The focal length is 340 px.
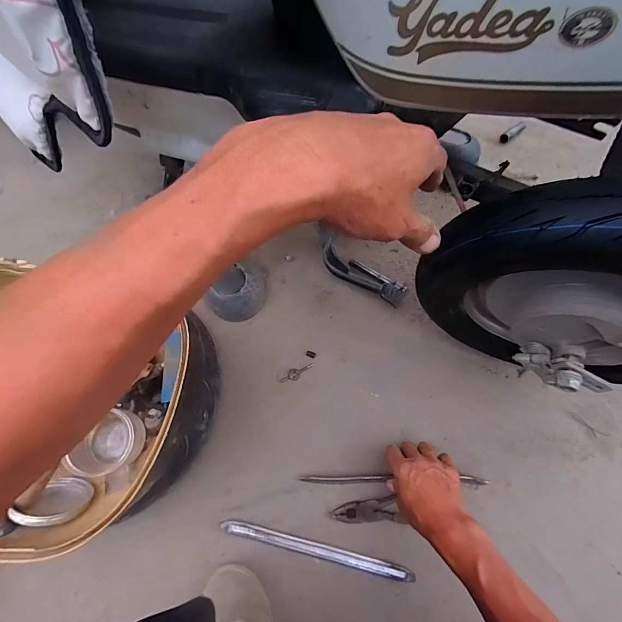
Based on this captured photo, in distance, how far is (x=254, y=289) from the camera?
64.2 centimetres

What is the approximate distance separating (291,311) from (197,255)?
20.81 inches

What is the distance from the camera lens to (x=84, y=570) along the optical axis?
460mm

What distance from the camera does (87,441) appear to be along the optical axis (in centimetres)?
48.2

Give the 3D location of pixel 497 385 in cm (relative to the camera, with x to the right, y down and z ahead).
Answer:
(33.2, 13.3, 60.7)

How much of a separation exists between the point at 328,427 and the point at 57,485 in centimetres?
38.7

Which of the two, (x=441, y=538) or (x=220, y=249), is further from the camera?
(x=441, y=538)

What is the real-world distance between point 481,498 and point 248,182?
59.8 centimetres

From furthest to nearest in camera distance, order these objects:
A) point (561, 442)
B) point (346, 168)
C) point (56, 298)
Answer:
point (561, 442), point (346, 168), point (56, 298)

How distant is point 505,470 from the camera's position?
561 mm

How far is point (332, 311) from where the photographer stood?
2.182 feet

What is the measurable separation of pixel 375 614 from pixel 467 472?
0.25m

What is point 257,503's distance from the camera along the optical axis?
0.53m

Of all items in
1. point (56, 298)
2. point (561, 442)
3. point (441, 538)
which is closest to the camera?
point (56, 298)

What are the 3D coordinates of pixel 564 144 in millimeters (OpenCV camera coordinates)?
(613, -402, 821)

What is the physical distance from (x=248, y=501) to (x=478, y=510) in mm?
358

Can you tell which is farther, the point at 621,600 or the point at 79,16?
the point at 621,600

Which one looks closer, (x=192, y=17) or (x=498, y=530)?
(x=192, y=17)

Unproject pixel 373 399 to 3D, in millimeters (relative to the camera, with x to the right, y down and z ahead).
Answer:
(111, 157, 602)

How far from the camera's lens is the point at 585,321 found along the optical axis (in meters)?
0.36

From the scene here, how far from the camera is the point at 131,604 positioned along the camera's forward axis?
0.47 m

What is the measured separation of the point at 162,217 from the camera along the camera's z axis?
0.15 m

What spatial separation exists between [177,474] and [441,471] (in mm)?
373
